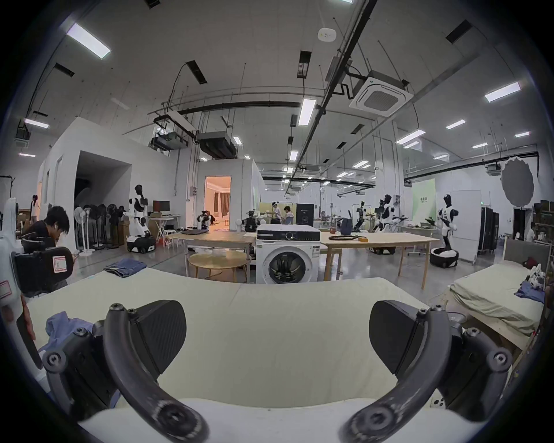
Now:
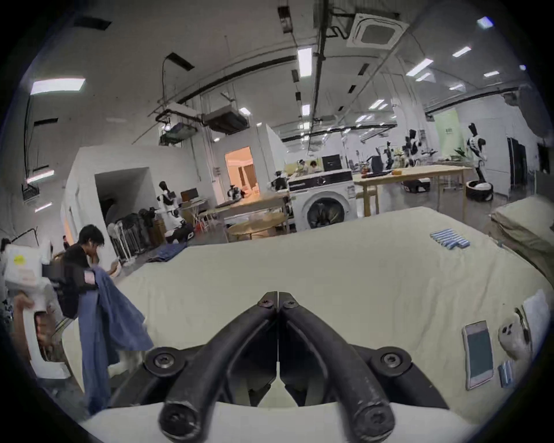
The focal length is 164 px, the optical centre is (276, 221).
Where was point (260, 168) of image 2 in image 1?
[236, 200]
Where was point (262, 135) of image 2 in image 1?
[246, 169]
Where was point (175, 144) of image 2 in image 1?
[163, 151]
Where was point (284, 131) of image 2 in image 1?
[268, 170]
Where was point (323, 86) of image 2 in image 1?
[315, 137]
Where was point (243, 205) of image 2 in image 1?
[209, 240]
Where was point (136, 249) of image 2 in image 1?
[95, 241]
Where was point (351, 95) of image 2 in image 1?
[338, 151]
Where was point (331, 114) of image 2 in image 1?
[316, 164]
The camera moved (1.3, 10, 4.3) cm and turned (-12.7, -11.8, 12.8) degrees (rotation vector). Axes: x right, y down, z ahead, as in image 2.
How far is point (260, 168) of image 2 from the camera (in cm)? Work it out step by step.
Same point in image 1: (236, 200)
Lens distortion: small
Without the rotation = (236, 200) rotated by (12.7, 11.8, -12.8) degrees = (262, 169)
Disparity in x = 262 - 260 = 2 px, too small to triangulate
Depth ≈ 626.4 cm
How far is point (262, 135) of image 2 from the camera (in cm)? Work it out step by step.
Same point in image 1: (246, 169)
Lens distortion: too large to triangulate
Depth ≈ 588.6 cm
